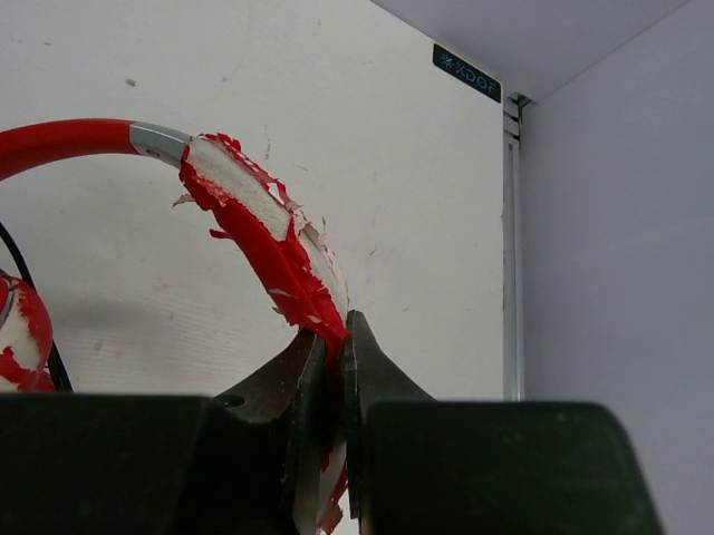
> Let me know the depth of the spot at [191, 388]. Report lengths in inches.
11.7 inches
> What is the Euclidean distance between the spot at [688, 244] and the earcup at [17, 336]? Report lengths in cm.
47.5 centimeters
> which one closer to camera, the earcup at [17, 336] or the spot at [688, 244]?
The earcup at [17, 336]
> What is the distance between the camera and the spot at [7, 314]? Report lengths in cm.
13.4 centimeters
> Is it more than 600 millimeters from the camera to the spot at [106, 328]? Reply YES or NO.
NO
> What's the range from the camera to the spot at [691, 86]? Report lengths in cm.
41.7 centimeters
